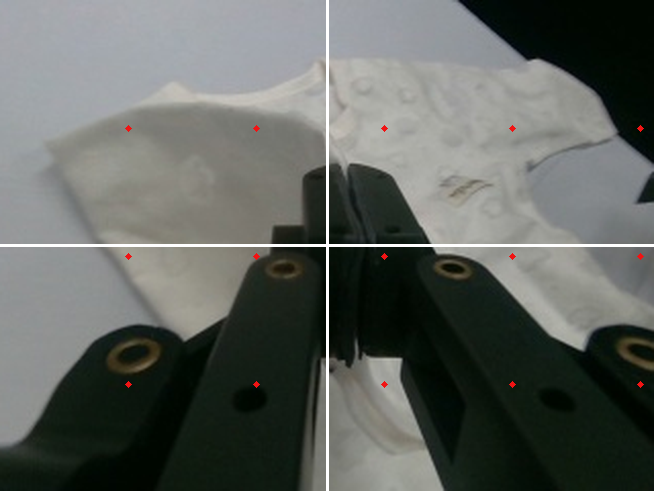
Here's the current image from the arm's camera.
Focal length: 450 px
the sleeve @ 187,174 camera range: 18 cm
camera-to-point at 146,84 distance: 23 cm
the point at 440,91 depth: 33 cm
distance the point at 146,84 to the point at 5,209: 10 cm
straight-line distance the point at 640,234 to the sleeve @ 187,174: 32 cm
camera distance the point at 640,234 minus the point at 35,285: 17 cm
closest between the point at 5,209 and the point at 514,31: the point at 5,209
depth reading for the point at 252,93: 26 cm
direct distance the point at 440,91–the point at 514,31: 23 cm
